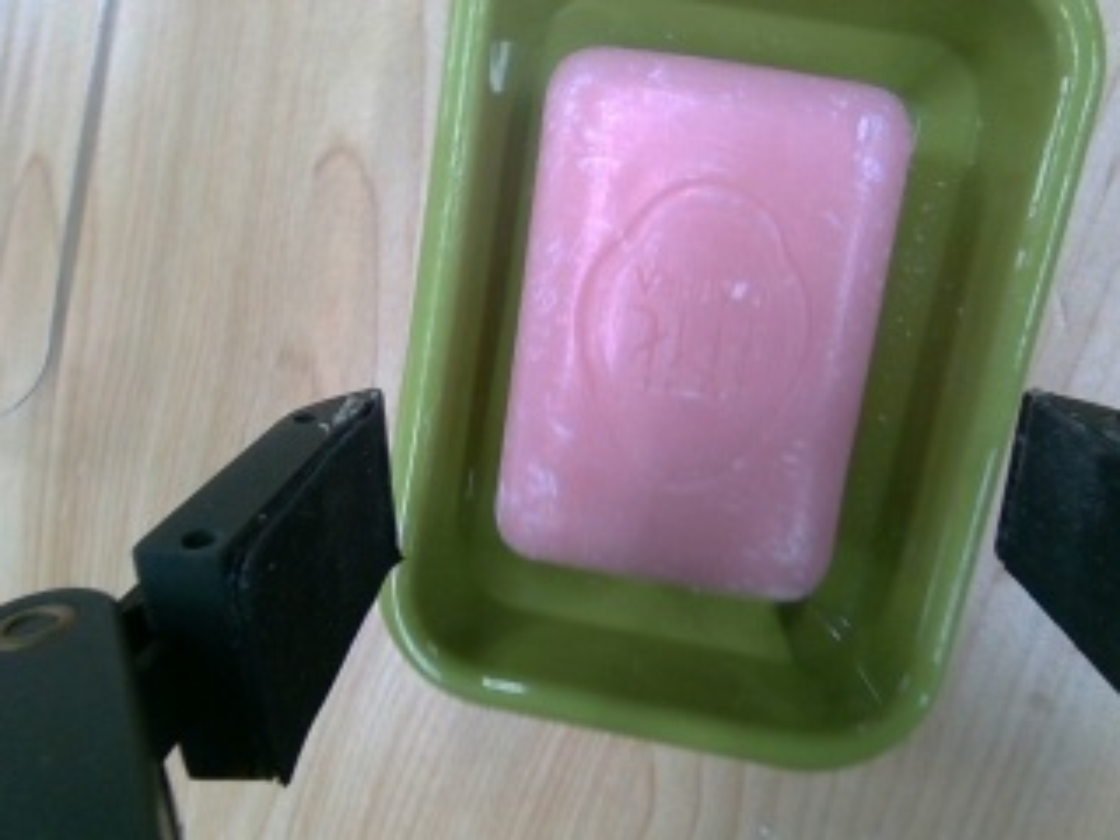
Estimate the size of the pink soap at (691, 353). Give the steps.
Physical span ≈ 7.3 cm
Edge pixels: (655, 580), (737, 65)
Span in the image = √((737 − 655)² + (580 − 65)²) = 521 px
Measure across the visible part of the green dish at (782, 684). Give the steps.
Physical span ≈ 8.9 cm
Edge pixels: (416, 313), (1016, 393)
Span in the image = √((1016 − 416)² + (393 − 313)²) = 605 px
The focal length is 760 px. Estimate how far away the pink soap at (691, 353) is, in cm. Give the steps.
Depth = focal length × physical span ÷ span in the image = 760 × 7.3 ÷ 521 = 10.6 cm
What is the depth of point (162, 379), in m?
0.155
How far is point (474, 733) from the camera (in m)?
0.163
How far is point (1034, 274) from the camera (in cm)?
10.7
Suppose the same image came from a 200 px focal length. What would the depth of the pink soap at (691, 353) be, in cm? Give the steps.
Depth = focal length × physical span ÷ span in the image = 200 × 7.3 ÷ 521 = 2.8 cm
